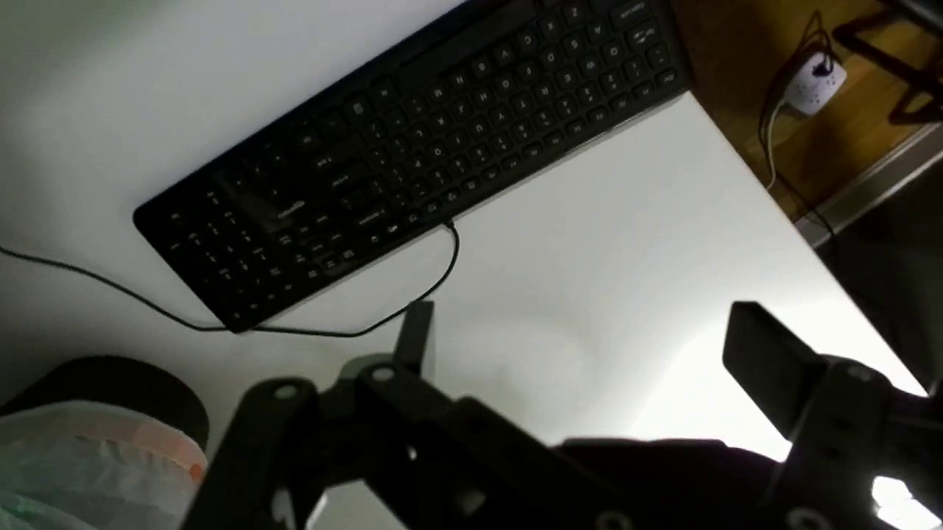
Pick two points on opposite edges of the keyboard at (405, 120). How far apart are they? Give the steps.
Actual span ≈ 13.5 cm
Opposite edges: (372, 60), (457, 214)
Span in pixels = √((457 − 372)² + (214 − 60)²) = 176 px
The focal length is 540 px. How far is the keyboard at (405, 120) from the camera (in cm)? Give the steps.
Distance from the camera = focal length × actual span ÷ span in pixels = 540 × 13.5 ÷ 176 = 41.4 cm
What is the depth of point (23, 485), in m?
0.355
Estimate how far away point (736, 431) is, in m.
0.620
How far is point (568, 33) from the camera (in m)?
0.390
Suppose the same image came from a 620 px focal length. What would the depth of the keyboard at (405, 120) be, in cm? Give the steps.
Distance from the camera = focal length × actual span ÷ span in pixels = 620 × 13.5 ÷ 176 = 47.6 cm
